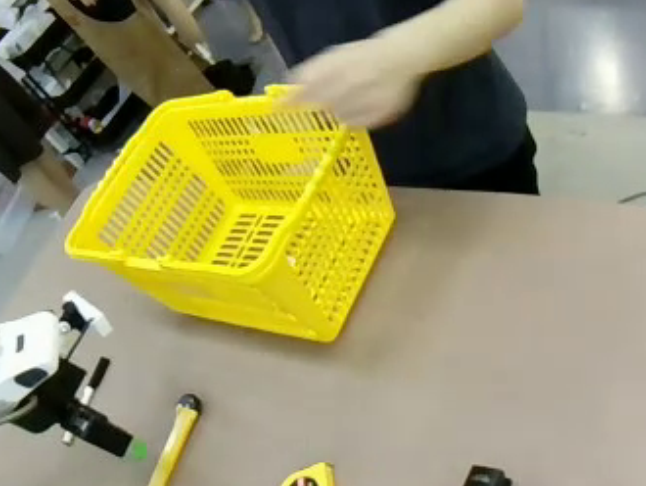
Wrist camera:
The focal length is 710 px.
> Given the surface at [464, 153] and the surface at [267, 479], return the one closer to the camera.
the surface at [267, 479]
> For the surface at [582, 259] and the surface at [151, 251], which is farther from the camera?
the surface at [151, 251]
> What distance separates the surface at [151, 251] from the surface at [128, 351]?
15.8 cm
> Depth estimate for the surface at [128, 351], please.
97.0 cm
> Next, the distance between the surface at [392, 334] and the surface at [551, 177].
123.8 cm
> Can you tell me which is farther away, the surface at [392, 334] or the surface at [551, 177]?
the surface at [551, 177]
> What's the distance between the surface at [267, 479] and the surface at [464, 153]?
45.2 cm
